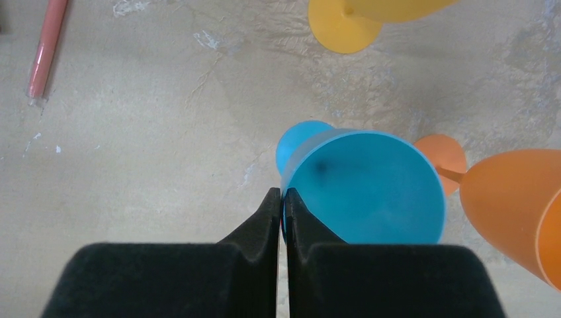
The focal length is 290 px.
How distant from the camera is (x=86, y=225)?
297 mm

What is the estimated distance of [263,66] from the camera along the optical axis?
280mm

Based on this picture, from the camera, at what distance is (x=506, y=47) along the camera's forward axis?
29.5 cm

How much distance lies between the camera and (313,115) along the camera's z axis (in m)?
0.293

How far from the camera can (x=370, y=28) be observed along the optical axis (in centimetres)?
27.9

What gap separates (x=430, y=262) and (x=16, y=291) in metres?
0.428

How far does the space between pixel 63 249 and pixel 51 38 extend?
0.685 ft

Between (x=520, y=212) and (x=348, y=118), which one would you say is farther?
(x=348, y=118)

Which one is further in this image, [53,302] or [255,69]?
[255,69]

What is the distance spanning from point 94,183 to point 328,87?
257 millimetres

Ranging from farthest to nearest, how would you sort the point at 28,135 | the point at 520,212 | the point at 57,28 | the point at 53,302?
the point at 28,135, the point at 57,28, the point at 520,212, the point at 53,302

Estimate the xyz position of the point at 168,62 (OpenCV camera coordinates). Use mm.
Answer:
(-112, -96, 273)

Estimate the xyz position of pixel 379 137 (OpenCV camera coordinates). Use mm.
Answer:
(46, -13, 141)

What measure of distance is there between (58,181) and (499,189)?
1.246 feet

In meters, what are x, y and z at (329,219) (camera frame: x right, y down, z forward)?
(0.027, 0.035, 0.179)

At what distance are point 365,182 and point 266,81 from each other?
159mm

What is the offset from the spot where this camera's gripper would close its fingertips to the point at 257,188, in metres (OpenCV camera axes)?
(-0.029, 0.011, 0.154)

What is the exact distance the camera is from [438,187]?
0.139m

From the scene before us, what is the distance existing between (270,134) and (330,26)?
119 mm

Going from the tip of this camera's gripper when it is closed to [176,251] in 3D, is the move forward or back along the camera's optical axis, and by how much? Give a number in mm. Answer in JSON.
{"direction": "back", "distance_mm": 116}

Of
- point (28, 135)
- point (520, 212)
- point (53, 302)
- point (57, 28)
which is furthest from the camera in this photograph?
point (28, 135)

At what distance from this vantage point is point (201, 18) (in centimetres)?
26.7

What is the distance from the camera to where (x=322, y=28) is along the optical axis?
276 millimetres

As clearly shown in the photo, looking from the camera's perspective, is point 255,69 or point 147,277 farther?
point 255,69

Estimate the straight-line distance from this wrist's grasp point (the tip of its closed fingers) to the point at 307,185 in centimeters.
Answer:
3.6

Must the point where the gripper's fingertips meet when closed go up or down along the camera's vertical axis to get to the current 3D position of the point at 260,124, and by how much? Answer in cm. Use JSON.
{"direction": "up", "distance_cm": 5.5}

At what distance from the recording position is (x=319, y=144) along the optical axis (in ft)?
0.428
